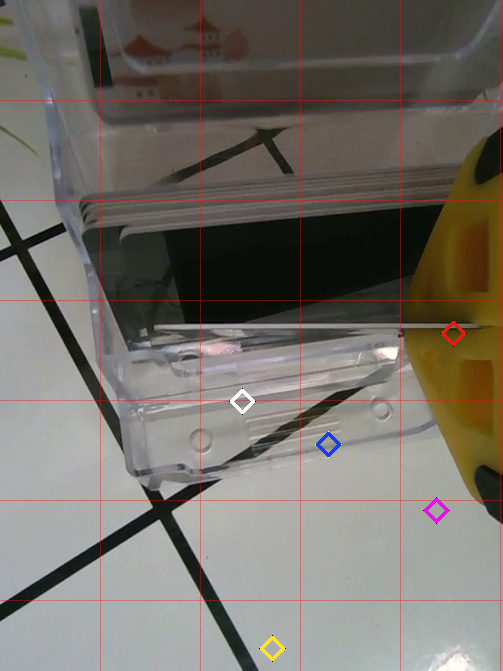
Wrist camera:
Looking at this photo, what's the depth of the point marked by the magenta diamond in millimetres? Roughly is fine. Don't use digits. One hundred forty-six millimetres
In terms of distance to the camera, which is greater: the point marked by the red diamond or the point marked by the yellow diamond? The point marked by the yellow diamond
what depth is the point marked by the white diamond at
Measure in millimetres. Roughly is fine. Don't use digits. One hundred forty-seven millimetres
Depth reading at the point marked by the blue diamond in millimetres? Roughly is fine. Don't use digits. One hundred forty-eight millimetres
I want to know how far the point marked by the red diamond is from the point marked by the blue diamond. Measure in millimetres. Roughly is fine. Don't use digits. Eighty-seven millimetres
